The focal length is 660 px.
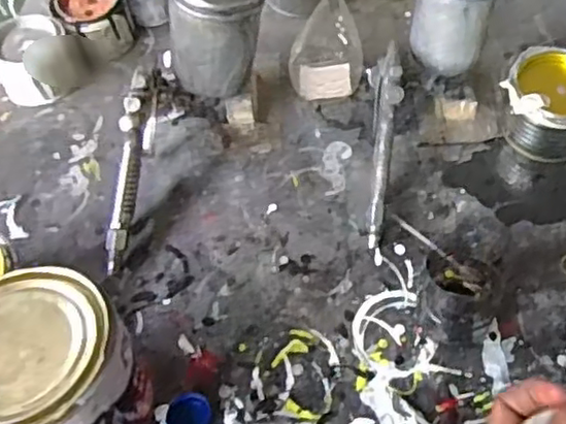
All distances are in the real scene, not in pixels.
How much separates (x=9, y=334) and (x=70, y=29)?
36.8cm

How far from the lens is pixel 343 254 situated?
0.620 m

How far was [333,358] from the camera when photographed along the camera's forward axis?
570mm

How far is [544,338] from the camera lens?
549 mm

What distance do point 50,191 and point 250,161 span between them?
183mm

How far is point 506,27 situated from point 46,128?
0.517m

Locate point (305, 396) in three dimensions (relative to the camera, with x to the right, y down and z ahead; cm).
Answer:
(2.4, 14.4, 55.7)

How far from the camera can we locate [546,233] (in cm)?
60.7

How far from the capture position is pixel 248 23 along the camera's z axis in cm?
59.0

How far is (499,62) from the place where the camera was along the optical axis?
70.4 centimetres

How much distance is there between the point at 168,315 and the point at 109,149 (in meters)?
0.189

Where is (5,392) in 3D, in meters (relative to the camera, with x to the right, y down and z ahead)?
(-0.156, 0.102, 0.449)

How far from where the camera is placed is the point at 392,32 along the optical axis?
75.2cm

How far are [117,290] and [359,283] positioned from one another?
8.12 inches

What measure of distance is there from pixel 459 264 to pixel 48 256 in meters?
0.362

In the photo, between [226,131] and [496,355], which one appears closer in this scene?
[496,355]

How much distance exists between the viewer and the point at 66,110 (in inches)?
28.51

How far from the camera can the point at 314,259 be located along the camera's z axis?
0.620 metres

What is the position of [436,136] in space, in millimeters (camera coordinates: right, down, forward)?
(162, -79, 670)
